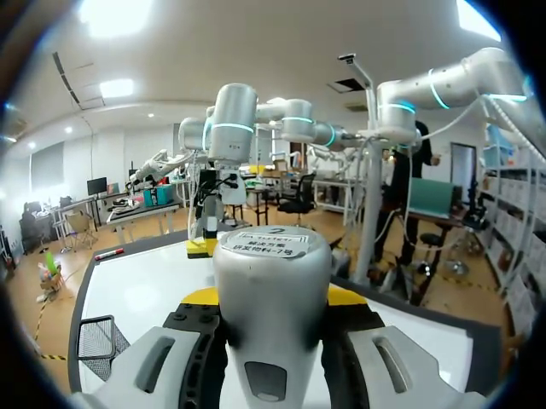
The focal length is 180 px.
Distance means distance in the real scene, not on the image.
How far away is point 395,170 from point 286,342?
41.95 inches

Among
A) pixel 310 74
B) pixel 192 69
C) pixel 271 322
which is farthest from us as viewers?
pixel 310 74

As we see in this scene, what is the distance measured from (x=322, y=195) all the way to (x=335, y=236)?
5.524 feet

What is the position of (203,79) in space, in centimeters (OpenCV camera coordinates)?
(-128.3, -228.1, 232.1)

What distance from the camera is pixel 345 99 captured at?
128.54 inches

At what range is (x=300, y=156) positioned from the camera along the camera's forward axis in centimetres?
550.5

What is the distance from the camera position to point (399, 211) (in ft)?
3.54

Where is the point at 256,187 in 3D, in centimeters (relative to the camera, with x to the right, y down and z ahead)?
(-28.5, -31.2, 240.9)

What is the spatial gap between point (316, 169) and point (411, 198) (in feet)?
8.68

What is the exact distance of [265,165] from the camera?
5.19 meters

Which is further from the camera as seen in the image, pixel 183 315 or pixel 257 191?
pixel 257 191

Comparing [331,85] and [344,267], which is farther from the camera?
[331,85]

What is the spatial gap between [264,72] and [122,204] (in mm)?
2792

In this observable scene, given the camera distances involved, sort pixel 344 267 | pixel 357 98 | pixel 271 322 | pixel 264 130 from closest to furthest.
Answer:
pixel 271 322, pixel 344 267, pixel 357 98, pixel 264 130

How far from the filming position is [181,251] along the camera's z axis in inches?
21.62

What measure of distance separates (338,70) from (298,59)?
2.282 ft

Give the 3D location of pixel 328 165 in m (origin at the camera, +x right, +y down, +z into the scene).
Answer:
(1.217, -1.078, 4.081)

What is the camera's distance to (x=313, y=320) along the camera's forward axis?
0.07m

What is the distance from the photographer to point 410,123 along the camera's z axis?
366mm

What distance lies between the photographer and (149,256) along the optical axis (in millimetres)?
499

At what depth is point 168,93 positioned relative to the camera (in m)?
2.47

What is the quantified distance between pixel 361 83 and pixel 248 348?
3621 millimetres

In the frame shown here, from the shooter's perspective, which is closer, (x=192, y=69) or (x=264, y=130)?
(x=192, y=69)
